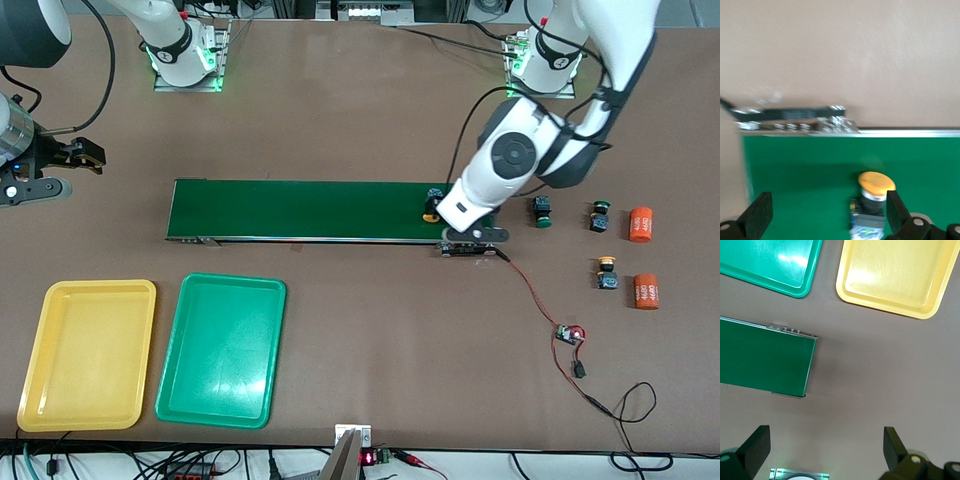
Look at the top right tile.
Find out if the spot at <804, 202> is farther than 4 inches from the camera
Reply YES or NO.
YES
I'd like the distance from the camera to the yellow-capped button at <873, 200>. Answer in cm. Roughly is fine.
22
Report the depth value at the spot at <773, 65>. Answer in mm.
260
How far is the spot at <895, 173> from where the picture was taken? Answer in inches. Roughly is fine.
9
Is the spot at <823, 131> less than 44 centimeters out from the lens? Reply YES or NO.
YES
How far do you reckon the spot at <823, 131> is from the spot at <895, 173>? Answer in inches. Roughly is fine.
4
